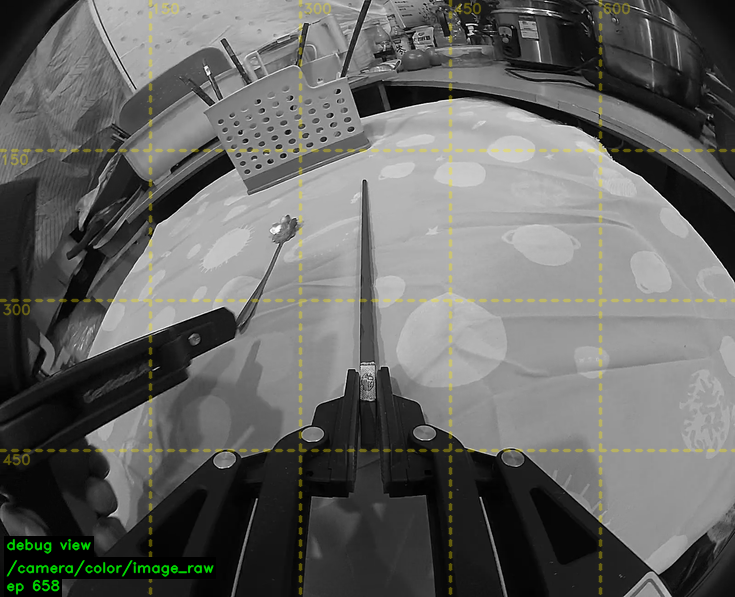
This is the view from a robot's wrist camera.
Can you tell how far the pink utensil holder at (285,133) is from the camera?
30.0 centimetres
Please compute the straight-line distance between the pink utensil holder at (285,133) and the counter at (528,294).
33.0 centimetres
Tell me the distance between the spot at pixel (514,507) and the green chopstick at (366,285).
13.7 centimetres
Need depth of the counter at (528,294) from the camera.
13.4 centimetres
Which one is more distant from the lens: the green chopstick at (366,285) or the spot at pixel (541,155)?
The spot at pixel (541,155)
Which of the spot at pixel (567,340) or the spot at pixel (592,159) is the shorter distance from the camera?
The spot at pixel (567,340)
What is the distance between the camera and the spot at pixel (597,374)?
9.6 centimetres
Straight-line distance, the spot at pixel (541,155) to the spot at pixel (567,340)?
20.8 centimetres
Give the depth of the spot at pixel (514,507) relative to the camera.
4.6 centimetres
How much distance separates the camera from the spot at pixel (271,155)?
31.9 centimetres
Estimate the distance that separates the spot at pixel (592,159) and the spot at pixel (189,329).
36.3 centimetres
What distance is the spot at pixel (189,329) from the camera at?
11.3 centimetres
